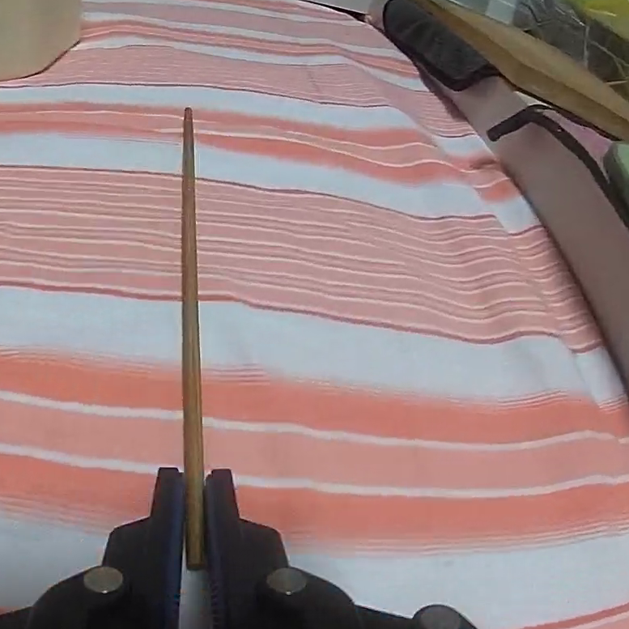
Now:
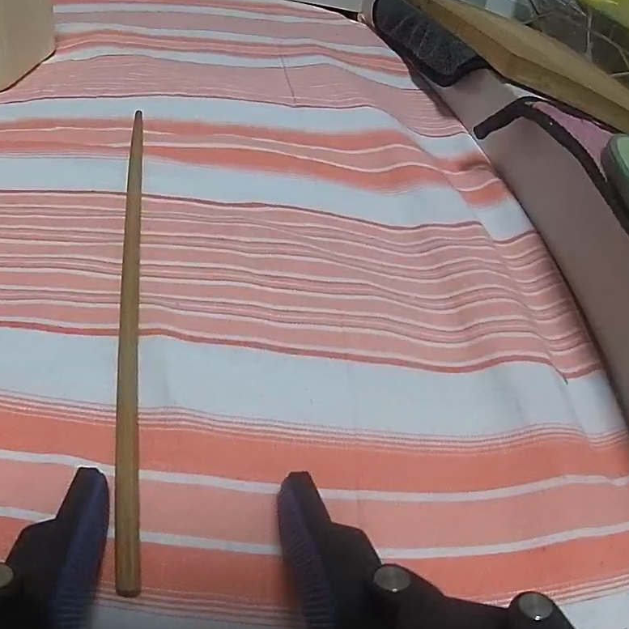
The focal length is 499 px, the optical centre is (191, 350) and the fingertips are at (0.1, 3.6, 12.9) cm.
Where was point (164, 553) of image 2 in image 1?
[257, 495]
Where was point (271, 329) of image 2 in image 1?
[326, 300]
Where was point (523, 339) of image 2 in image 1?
[537, 317]
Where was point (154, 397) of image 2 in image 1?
[231, 355]
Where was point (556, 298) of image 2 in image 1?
[563, 284]
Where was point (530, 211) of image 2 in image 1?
[538, 208]
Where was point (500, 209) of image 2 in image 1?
[511, 205]
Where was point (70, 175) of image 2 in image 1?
[121, 156]
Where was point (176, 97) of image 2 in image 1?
[209, 88]
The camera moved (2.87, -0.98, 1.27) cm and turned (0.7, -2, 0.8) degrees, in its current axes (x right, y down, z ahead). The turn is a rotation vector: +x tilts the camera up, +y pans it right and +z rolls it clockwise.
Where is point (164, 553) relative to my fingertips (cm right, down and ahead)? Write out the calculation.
In image 1: (257, 495)
Lens distortion: small
With the camera's turn undone = (257, 495) rotated by (-0.7, 2, -0.8) degrees = (277, 501)
Parallax in x = 277 - 164 = 113 px
Pixels from centre = 277 - 191 = 86 px
Depth = (focal length × move right - pixels from centre × move ahead) / parallax = (499 × 2.87 - 86 × 1.27) / 113 = (1432.13 - 109.22) / 113 = 1322.91 / 113 = 11.7 cm
Right of the camera ≈ -0.7 cm
Down from the camera ≈ 5.1 cm
Offset = (right, down, depth) - fingertips = (-0.7, 5.1, 11.7) - (0.1, 3.6, 12.9) = (-0.8, 1.5, -1.2) cm
Would the fingertips close on that exact spot? maybe
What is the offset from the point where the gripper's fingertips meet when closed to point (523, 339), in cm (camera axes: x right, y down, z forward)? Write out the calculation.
In image 1: (537, 317)
Lens distortion: too large to triangulate
Estimated depth ≈ 15.3 cm
Right of the camera ≈ 12.1 cm
Down from the camera ≈ -0.4 cm
Offset = (right, down, depth) - fingertips = (12.1, -0.4, 15.3) - (0.1, 3.6, 12.9) = (12.0, -4.0, 2.4) cm
Would the fingertips close on that exact spot? no
